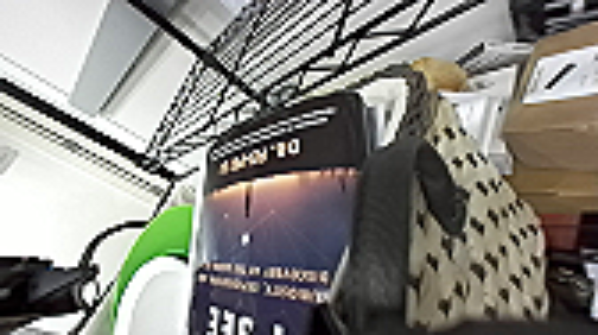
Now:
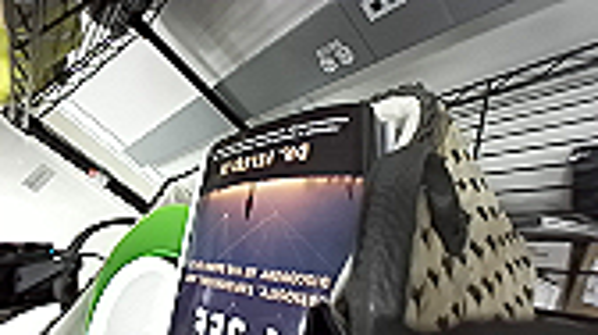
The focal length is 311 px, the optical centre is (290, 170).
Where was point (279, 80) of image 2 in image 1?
out of view
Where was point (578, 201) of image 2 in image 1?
[521, 8]
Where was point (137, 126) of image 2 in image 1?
[71, 69]
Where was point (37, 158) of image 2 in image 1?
out of view
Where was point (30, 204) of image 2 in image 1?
out of view
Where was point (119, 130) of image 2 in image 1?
[57, 80]
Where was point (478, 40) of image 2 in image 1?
out of view
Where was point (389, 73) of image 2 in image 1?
out of view
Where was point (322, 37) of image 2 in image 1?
out of view
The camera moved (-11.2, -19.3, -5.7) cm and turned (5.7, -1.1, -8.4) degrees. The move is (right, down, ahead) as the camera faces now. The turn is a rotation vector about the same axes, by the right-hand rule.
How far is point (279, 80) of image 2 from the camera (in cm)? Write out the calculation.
Same point in image 1: out of view, so can't triangulate
Depth by eye ≈ 67.3 cm
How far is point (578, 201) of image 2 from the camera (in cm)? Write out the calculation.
Same point in image 1: (521, 8)
Lens distortion: small
Corrected for the turn = (521, 8) rotated by (-5.7, 1.1, 8.4) degrees = (539, 78)
Disparity in y = 78 - 201 = -123 px
Pixels from centre = 78 - 170 = -92 px
Depth = (focal length * move down - pixels from centre * move ahead) / disparity = (311 * (-19.3) - (-92) * (-5.7)) / (-123) = (-6002.3 - 524.4) / (-123) = -6526.7 / (-123) = 53.1 cm
